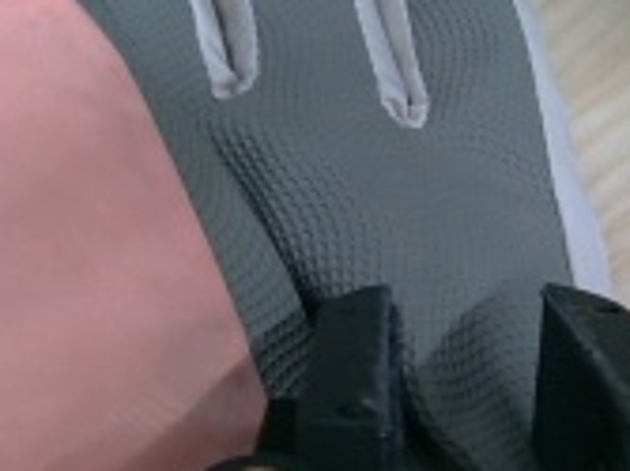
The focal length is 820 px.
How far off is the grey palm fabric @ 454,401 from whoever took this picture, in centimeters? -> 9.1 centimetres
